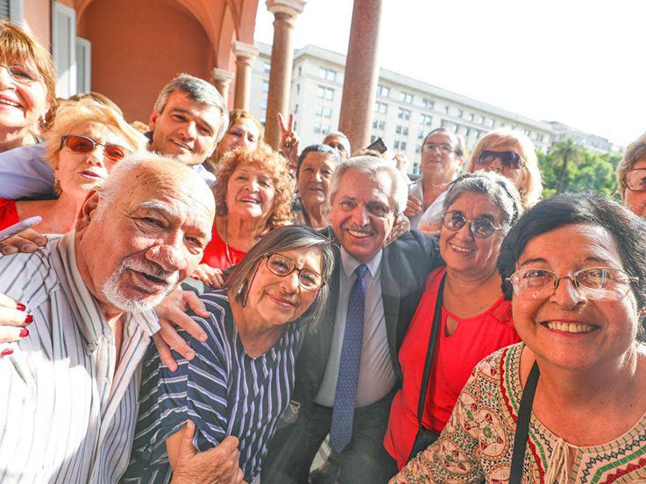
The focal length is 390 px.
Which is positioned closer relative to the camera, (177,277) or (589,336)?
(589,336)

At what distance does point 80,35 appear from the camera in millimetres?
12987

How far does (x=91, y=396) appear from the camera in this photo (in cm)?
161

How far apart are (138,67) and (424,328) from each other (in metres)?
16.1

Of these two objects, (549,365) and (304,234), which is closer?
(549,365)

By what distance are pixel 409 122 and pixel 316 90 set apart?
1646 centimetres

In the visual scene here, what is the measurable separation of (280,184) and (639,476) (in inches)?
100

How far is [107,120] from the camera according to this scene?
88.1 inches

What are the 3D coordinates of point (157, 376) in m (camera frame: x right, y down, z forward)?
(-0.75, 0.62, 1.83)

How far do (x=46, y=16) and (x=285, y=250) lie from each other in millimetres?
8591

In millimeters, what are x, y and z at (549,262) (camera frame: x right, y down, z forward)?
(800, 71, 1315)

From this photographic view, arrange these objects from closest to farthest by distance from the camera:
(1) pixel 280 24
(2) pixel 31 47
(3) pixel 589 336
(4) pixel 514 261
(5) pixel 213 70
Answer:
1. (3) pixel 589 336
2. (4) pixel 514 261
3. (2) pixel 31 47
4. (1) pixel 280 24
5. (5) pixel 213 70

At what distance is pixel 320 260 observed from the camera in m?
2.06

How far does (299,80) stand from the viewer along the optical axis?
182ft

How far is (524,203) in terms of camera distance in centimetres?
256

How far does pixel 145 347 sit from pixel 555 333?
5.56ft

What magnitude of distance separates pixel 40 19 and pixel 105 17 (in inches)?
328

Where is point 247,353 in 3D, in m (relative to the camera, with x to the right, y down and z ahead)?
(-0.38, 0.56, 1.99)

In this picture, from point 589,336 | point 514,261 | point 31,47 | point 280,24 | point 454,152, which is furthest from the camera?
point 280,24

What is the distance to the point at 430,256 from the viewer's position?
244cm

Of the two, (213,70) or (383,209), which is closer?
(383,209)

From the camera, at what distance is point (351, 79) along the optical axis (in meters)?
4.69

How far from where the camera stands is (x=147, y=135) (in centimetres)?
347
